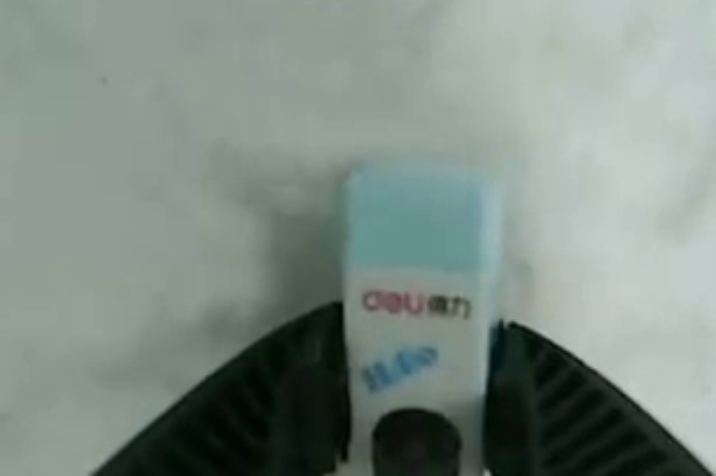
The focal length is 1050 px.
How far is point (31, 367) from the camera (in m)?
0.129
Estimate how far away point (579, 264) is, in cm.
12.9
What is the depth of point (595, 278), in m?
0.129
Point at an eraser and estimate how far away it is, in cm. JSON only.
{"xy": [420, 222], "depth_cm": 11.3}
